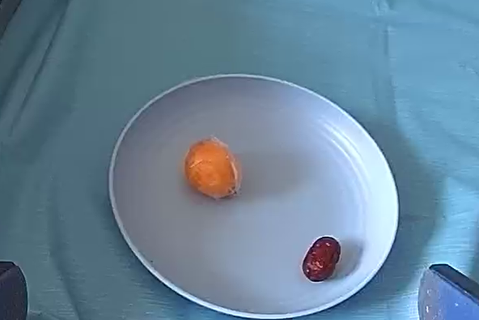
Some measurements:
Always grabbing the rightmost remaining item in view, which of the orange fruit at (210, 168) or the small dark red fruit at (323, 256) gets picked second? the orange fruit
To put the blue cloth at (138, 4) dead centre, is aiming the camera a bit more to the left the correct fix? yes
